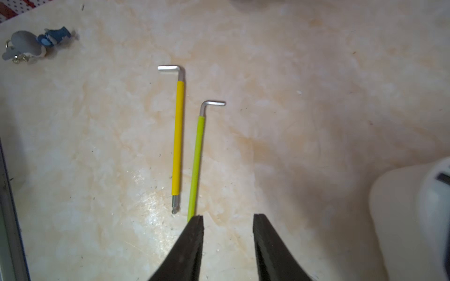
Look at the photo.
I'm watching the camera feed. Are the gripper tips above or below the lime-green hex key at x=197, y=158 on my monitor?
below
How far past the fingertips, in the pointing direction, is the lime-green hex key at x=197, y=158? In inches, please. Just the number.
4.1
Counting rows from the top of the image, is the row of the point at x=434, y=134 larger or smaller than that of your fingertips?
smaller
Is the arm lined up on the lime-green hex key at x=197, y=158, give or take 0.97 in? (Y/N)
N
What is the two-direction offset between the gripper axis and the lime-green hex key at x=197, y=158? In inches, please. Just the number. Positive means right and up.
-1.4, -0.8
